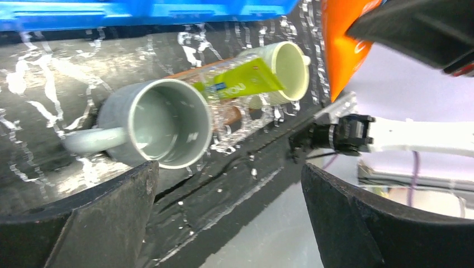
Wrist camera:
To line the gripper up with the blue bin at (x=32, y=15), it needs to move 174 mm left.
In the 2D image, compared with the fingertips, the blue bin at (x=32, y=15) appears higher.
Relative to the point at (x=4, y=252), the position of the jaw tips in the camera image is higher.
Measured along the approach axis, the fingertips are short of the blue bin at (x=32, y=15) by 134 mm.
